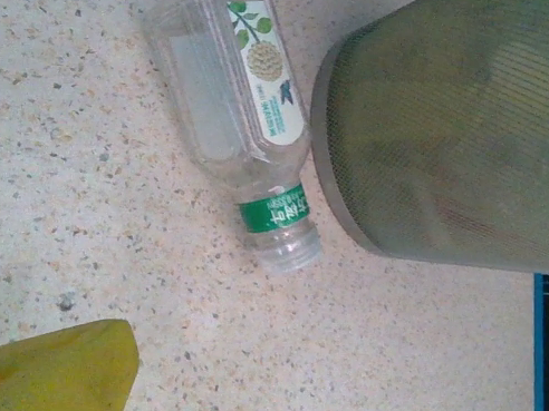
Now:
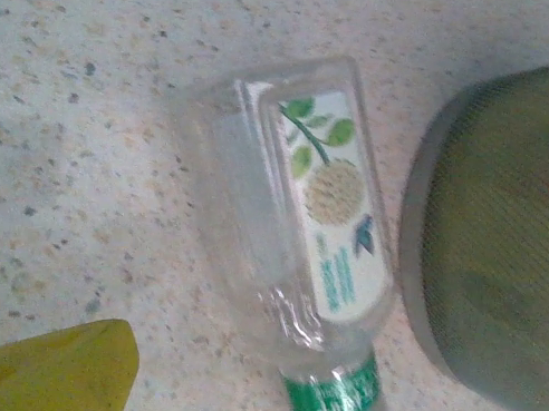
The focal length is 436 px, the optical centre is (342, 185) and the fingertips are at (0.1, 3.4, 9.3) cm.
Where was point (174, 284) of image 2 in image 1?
[158, 149]
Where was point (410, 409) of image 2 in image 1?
[335, 266]
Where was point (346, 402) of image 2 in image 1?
[287, 209]
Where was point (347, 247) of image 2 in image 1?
[277, 96]
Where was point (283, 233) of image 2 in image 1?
[236, 83]
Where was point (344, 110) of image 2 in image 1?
[264, 12]
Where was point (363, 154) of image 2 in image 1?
[279, 42]
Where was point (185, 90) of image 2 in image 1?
[151, 11]
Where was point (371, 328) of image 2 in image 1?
[297, 156]
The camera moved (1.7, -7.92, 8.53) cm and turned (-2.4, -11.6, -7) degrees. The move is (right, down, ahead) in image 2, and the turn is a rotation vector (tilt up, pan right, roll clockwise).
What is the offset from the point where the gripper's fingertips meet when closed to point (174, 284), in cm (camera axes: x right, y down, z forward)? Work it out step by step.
Same point in image 1: (158, 149)
Lens distortion: small
With the camera's turn undone = (158, 149) rotated by (2.4, 11.6, 7) degrees = (261, 117)
Disparity in y = 117 - 284 = -167 px
Pixels from centre = 117 - 185 = -68 px
Depth = (focal length * move down - pixels from centre * move ahead) / disparity = (436 * (-7.92) - (-68) * 8.53) / (-167) = (-3453.12 - (-580.04)) / (-167) = -2873.08 / (-167) = 17.2 cm
Right of the camera = (x - centre x) * depth / focal length = (174 - 342) * 17.2 / 436 = -6.6 cm
Down from the camera = (y - centre y) * depth / focal length = (284 - 185) * 17.2 / 436 = 3.9 cm
From the fingertips = (right, down, depth) - fingertips = (-6.6, 3.9, 17.2) - (0.1, 3.4, 9.3) = (-6.7, 0.5, 7.9) cm
Is that point where the fingertips would close? no
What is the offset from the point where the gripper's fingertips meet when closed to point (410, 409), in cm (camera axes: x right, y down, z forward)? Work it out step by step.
Same point in image 1: (335, 266)
Lens distortion: small
With the camera's turn undone = (335, 266) rotated by (2.4, 11.6, 7) degrees = (415, 252)
Disparity in y = 252 - 409 = -157 px
Pixels from centre = 252 - 185 = 67 px
Depth = (focal length * move down - pixels from centre * move ahead) / disparity = (436 * (-7.92) - 67 * 8.53) / (-157) = (-3453.12 - 571.51) / (-157) = -4024.63 / (-157) = 25.6 cm
Right of the camera = (x - centre x) * depth / focal length = (410 - 342) * 25.6 / 436 = 4.0 cm
Down from the camera = (y - centre y) * depth / focal length = (409 - 185) * 25.6 / 436 = 13.2 cm
From the fingertips = (right, down, depth) - fingertips = (4.0, 13.2, 25.6) - (0.1, 3.4, 9.3) = (3.9, 9.8, 16.3) cm
Is that point where the fingertips would close? no
